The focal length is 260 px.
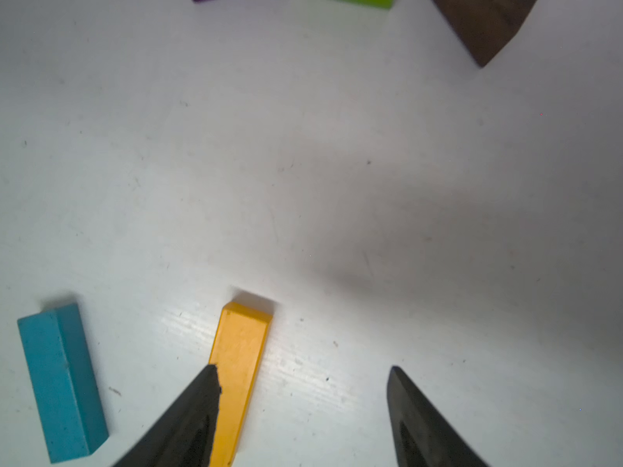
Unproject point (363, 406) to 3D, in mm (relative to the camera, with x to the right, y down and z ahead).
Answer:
(32, 100, 166)

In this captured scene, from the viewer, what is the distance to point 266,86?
0.538 feet

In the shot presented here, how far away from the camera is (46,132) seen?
16.8 centimetres

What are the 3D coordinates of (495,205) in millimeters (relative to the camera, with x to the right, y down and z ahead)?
(108, -16, 162)

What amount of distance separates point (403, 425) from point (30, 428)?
0.25 metres

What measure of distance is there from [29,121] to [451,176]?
0.28m

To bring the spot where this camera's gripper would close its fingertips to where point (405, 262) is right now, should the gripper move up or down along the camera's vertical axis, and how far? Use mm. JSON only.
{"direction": "up", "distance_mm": 34}

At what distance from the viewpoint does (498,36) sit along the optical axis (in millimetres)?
152

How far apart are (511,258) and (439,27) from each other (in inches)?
5.35

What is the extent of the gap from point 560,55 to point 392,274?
153 mm

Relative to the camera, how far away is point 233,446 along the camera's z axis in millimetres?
155

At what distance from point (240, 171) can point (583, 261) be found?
0.21 m

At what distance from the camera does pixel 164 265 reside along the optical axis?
0.17 meters

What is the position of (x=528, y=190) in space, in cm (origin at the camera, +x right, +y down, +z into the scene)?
(12.7, -2.4, 16.1)

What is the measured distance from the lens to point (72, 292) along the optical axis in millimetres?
170

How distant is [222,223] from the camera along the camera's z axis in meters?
0.17

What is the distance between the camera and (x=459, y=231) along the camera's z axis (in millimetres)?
162

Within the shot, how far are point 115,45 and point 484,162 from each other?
0.804ft

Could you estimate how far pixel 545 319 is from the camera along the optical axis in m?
0.16

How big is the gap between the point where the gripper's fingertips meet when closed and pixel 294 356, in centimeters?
7.5

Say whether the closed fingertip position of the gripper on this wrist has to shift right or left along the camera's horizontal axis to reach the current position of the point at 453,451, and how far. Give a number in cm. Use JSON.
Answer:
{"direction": "right", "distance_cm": 3.7}

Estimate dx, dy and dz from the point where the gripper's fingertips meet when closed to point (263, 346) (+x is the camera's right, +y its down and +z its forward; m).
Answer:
(-0.025, 0.013, 0.060)
